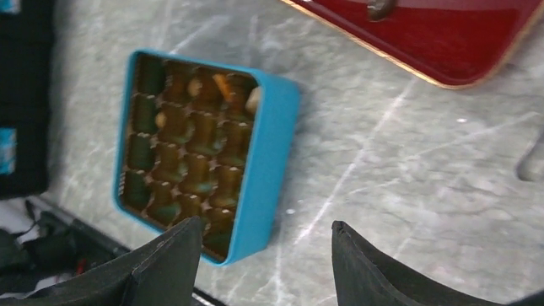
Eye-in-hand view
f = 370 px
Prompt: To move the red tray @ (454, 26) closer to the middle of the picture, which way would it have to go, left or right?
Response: left

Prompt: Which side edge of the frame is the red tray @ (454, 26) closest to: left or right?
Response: right

